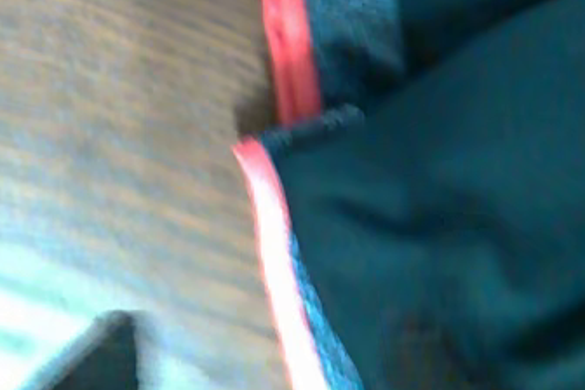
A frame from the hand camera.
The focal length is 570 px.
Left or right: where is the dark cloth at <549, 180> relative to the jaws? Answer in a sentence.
To center on the dark cloth at <549, 180>, the arm must translate right.

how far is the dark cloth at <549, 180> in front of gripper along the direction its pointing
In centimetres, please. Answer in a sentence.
The along-axis distance from the fingertips to the dark cloth at <549, 180> works out to 14.2 centimetres.

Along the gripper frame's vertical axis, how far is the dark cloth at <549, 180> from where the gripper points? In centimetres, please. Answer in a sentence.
The gripper's vertical error to the dark cloth at <549, 180>, expressed in its own frame, is 5.2 centimetres down.

